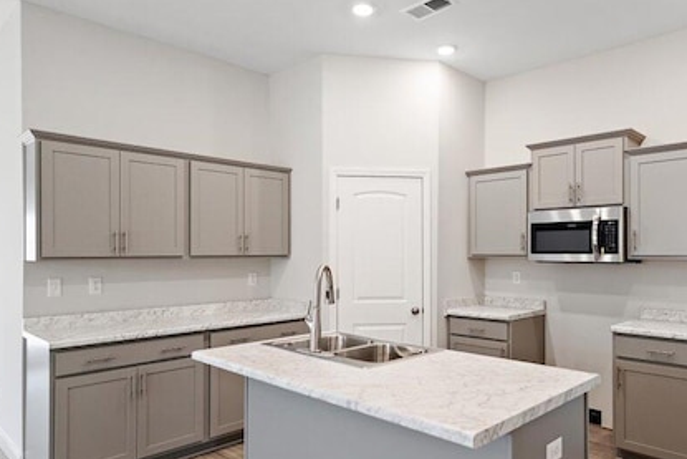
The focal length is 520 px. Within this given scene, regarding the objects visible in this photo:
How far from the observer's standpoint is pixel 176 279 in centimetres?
432

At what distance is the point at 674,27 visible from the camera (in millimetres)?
3613

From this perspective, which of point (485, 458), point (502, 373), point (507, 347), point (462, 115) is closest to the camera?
point (485, 458)

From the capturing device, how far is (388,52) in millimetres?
4314

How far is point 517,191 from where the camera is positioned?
4.31 metres

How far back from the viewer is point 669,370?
3.06 metres

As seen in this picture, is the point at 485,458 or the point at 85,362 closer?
the point at 485,458

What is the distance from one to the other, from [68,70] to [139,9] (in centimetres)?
66

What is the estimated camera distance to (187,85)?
4480 millimetres

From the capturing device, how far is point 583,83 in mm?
4223

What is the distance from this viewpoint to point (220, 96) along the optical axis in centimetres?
468

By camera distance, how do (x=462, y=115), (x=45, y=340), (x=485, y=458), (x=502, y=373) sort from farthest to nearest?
(x=462, y=115) > (x=45, y=340) > (x=502, y=373) > (x=485, y=458)

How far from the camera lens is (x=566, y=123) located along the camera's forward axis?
433cm

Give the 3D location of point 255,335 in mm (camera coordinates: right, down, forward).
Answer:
(-643, 800, 3969)

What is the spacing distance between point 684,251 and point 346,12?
9.28 feet

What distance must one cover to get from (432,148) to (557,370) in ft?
8.83

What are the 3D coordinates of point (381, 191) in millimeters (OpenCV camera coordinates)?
(338, -321, 4383)

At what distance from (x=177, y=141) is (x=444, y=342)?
279 centimetres

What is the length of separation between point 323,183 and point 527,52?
2023mm

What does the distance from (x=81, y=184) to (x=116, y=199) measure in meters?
0.23

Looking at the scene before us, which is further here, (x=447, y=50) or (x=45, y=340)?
(x=447, y=50)

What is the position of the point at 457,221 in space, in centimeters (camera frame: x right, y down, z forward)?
(105, -7, 463)

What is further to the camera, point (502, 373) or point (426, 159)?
point (426, 159)
